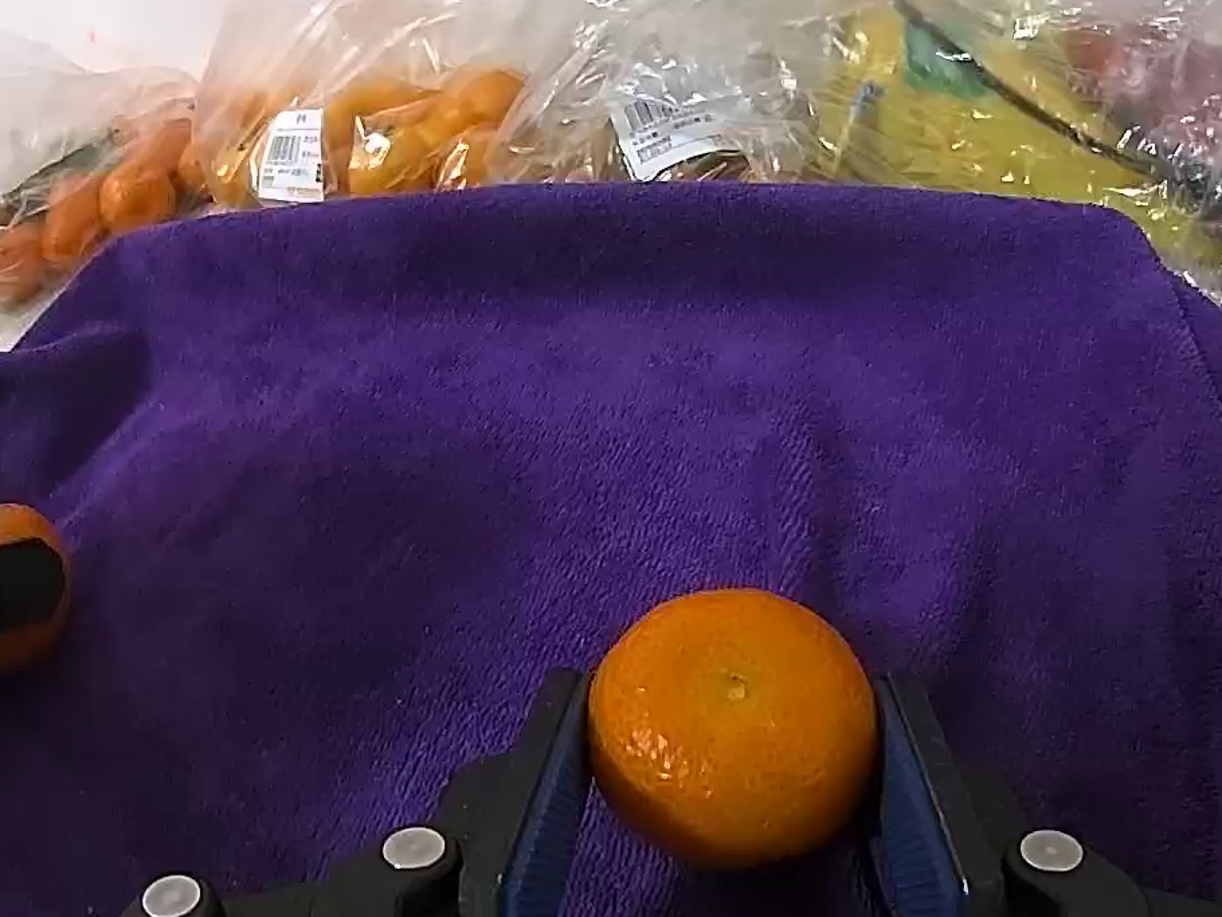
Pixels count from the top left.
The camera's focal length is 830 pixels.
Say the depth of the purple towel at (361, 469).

Roughly 18.5 cm

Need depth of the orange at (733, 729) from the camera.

Roughly 10.0 cm

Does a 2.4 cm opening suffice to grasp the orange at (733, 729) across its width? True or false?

False

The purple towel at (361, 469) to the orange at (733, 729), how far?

Roughly 12.8 cm

